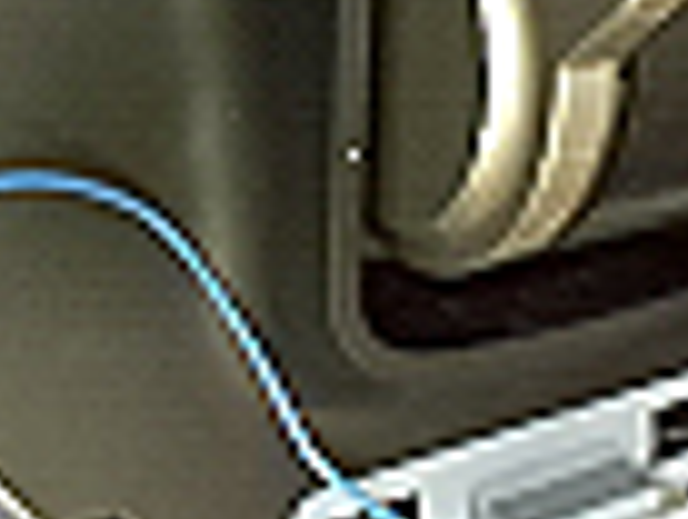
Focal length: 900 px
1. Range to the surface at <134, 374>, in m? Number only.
0.274
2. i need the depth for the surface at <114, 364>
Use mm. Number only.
270
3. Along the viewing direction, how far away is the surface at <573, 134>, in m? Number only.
0.211
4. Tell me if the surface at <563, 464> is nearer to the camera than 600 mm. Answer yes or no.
Yes.
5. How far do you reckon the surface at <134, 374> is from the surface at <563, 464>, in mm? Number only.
187
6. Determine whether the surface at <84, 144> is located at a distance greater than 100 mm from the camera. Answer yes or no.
Yes.
